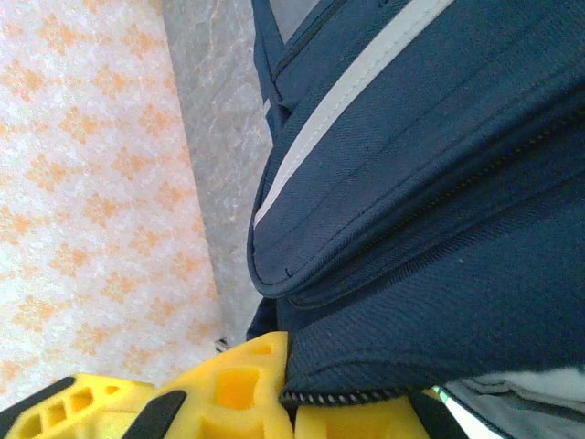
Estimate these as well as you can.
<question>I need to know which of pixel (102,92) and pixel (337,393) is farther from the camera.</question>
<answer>pixel (102,92)</answer>
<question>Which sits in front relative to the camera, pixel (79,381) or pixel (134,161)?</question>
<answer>pixel (79,381)</answer>
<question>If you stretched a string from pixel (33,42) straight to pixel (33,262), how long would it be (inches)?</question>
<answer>13.3</answer>
